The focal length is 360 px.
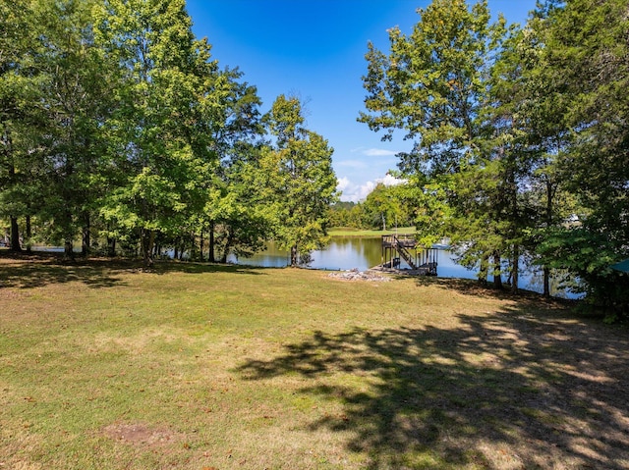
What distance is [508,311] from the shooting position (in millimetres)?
9977

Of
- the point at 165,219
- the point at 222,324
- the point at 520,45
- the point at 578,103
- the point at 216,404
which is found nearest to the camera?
the point at 216,404

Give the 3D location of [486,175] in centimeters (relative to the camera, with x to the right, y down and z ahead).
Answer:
(567, -197, 1167)

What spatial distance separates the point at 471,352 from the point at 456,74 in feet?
39.1

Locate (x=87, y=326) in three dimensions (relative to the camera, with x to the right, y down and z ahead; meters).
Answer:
(-4.21, 1.70, 6.61)

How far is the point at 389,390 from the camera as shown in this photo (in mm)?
4652

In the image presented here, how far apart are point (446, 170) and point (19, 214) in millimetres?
16500

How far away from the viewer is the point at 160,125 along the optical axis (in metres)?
13.5

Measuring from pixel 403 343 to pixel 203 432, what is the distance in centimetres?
416

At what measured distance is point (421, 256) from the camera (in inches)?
1438

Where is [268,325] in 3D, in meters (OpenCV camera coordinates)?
(-0.96, 1.89, 7.44)

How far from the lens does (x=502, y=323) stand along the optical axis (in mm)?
8484

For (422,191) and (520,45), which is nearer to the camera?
(520,45)

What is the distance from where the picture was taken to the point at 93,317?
282 inches

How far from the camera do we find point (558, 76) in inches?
370

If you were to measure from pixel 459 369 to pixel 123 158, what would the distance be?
1280 centimetres

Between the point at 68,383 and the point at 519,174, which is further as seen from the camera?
the point at 519,174

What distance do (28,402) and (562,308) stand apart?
40.8 ft

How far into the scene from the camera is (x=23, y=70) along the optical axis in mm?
13578

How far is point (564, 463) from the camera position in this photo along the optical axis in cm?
323

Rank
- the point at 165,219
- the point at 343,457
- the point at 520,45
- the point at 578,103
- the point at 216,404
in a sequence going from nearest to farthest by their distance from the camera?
the point at 343,457
the point at 216,404
the point at 578,103
the point at 520,45
the point at 165,219

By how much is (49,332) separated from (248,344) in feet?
11.4

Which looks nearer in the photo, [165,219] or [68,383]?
[68,383]
